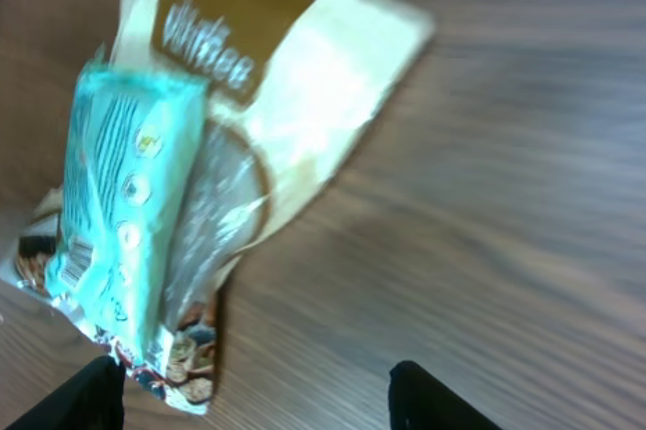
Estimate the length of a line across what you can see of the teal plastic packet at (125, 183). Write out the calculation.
Physical size ≈ 12.5 cm
Endpoints: (100, 332), (145, 72)
Apparent size = sqrt((145 - 100)^2 + (332 - 72)^2) = 264 px
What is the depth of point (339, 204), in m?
0.207
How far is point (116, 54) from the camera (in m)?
0.222
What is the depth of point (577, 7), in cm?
16.0
